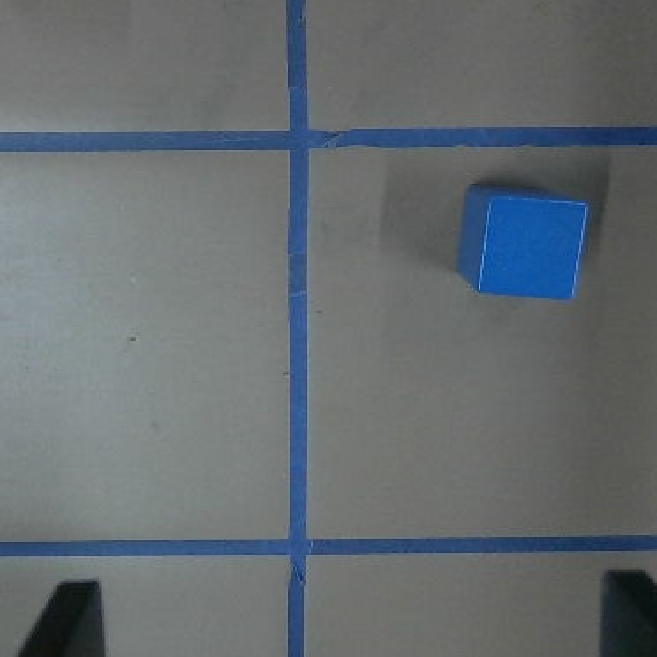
<question>Find: distance between gripper tips and the blue block. Tell me briefly.</question>
<answer>The gap is 27.7 cm.</answer>
